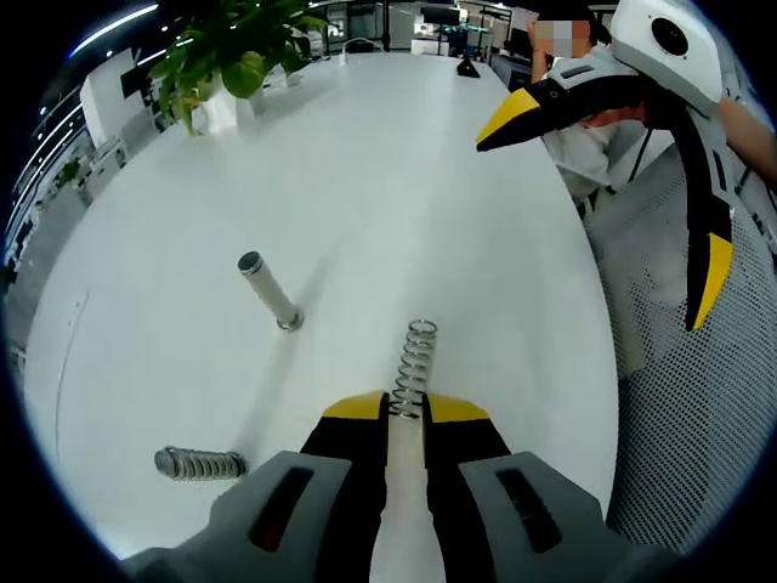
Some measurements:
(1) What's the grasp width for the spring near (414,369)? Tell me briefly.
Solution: Probably around 1.6cm.
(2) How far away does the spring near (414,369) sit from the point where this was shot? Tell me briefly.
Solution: It's about 13.1cm away.
